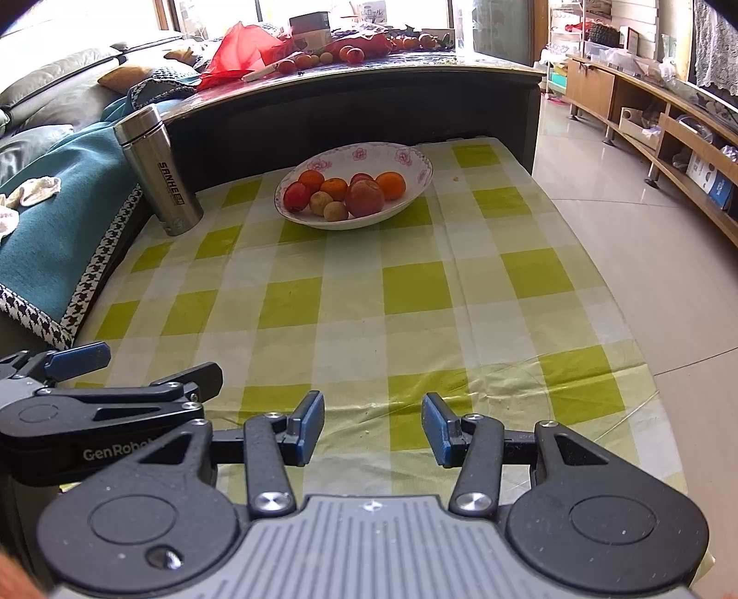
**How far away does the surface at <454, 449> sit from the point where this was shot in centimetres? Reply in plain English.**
The photo places the surface at <454, 449> at a depth of 9.3cm.

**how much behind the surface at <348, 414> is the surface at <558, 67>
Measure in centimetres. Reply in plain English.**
The camera's distance to the surface at <558, 67> is greater than its distance to the surface at <348, 414> by 121.9cm.

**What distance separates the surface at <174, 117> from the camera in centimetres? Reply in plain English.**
The distance from the camera to the surface at <174, 117> is 37.0cm.

